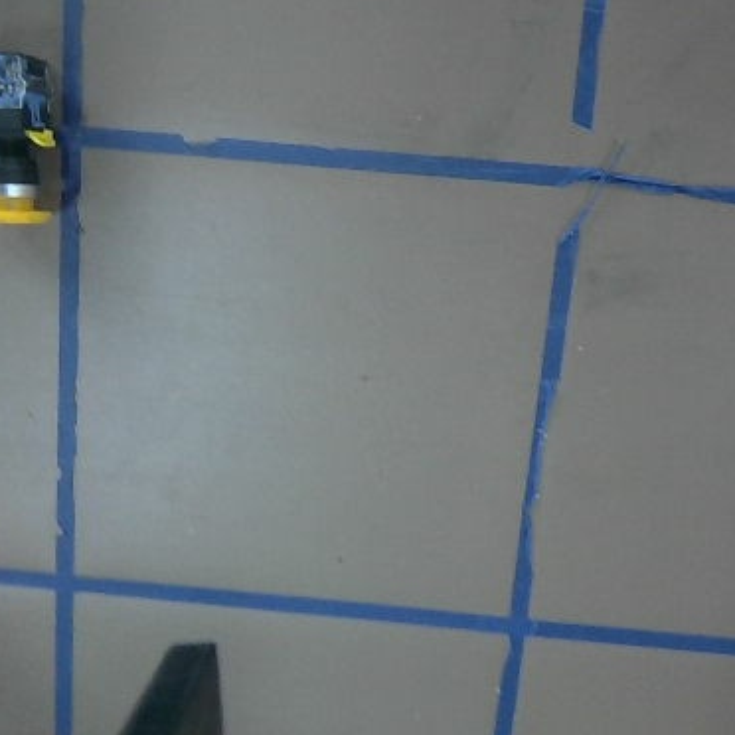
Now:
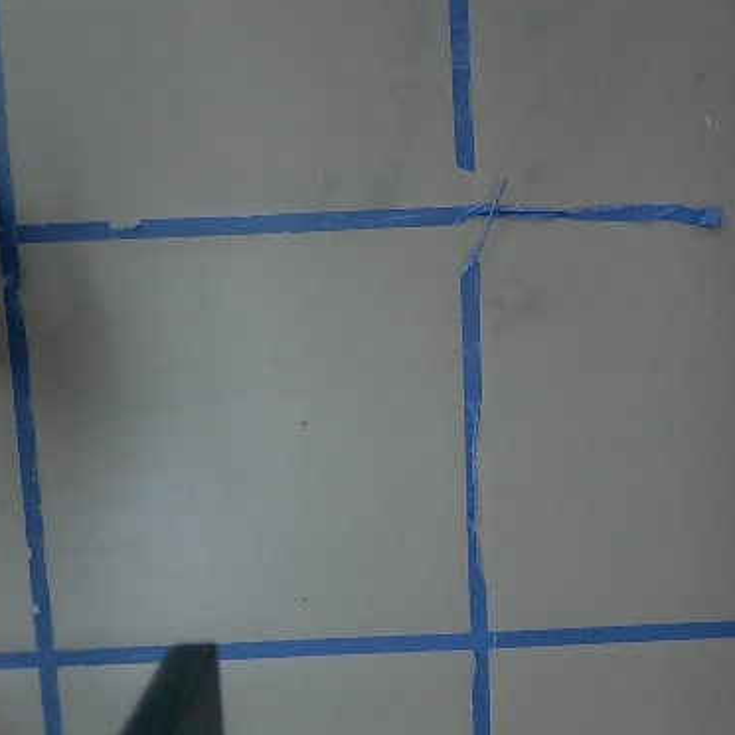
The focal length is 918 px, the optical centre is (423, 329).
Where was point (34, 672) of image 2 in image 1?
[50, 594]
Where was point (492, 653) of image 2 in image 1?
[529, 640]
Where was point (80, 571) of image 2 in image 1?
[110, 500]
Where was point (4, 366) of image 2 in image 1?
[53, 275]
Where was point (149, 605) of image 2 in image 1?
[178, 543]
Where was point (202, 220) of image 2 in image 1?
[283, 145]
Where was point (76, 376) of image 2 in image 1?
[128, 296]
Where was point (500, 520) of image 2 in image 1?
[559, 508]
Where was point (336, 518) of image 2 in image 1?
[386, 482]
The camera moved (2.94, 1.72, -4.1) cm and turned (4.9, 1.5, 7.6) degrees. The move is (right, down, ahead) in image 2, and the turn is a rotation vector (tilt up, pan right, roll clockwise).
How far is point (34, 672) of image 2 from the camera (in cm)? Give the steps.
In image 1: (50, 594)
Lens distortion: small
Corrected for the turn = (50, 594) rotated by (-4.9, -1.5, -7.6) degrees = (55, 736)
Parallax in y = 736 − 672 = 64 px
Pixels from centre = 736 − 329 = 407 px
Depth = (focal length × move down − pixels from centre × move ahead) ÷ parallax = (918 × 1.72 − 407 × (-4.1)) ÷ 64 = (1578.96 − (-1668.7)) ÷ 64 = 3247.66 ÷ 64 = 50.7 cm
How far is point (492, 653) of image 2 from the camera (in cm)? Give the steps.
In image 1: (529, 640)
Lens distortion: small
Corrected for the turn = (529, 640) rotated by (-4.9, -1.5, -7.6) degrees = (554, 713)
Parallax in x = 554 − 492 = 62 px
Pixels from centre = 554 − 423 = 131 px
Depth = (focal length × move right − pixels from centre × move ahead) ÷ parallax = (918 × 2.94 − 131 × (-4.1)) ÷ 62 = (2698.92 − (-537.1)) ÷ 62 = 3236.02 ÷ 62 = 52.2 cm
